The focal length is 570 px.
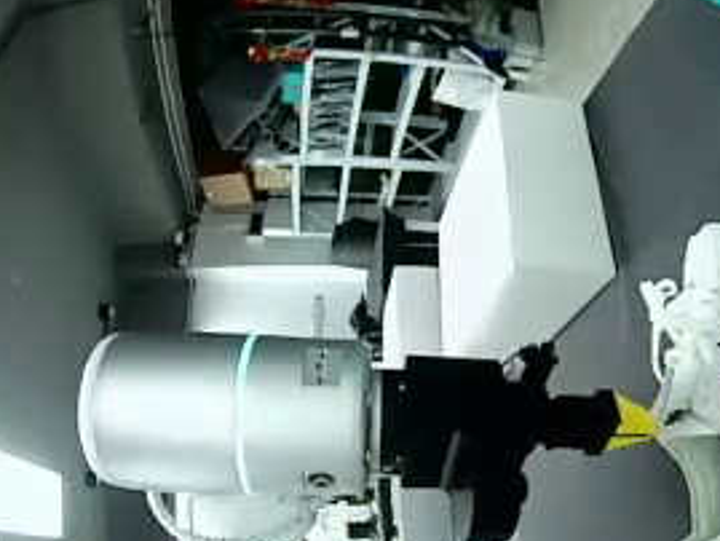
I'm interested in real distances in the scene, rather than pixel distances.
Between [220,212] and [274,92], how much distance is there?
2.344 metres

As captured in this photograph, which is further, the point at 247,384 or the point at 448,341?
the point at 448,341

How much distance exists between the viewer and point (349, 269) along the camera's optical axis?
517.3 cm

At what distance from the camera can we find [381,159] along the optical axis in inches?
178.72

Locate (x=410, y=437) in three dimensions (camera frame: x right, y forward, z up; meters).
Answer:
(0.028, 0.323, -0.098)

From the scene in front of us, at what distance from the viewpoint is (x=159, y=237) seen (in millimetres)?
5520

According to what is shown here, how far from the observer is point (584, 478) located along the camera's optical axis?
691mm

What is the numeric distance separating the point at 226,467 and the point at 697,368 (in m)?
0.323

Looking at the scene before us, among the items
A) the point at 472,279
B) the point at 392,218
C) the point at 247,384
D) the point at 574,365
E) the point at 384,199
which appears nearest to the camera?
the point at 247,384

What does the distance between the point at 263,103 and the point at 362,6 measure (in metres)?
0.858

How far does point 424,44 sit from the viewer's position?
3419mm

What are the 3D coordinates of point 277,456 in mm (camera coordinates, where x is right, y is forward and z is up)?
(-51, 305, -99)

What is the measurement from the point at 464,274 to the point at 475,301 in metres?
0.083

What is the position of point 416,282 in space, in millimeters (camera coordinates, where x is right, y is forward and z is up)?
(182, 1819, -40)

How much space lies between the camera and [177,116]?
4669 millimetres

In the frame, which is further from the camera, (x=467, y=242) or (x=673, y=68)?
(x=467, y=242)

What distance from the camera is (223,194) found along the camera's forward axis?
5.284 m

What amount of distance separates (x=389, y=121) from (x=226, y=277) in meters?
2.129

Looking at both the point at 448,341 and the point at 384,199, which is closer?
the point at 448,341

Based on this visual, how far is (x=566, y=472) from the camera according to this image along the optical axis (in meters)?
0.755

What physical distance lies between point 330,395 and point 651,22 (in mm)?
620

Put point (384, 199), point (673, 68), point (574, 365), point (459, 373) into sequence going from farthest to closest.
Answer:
point (384, 199)
point (574, 365)
point (673, 68)
point (459, 373)

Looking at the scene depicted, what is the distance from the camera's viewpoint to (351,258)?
198.29 inches
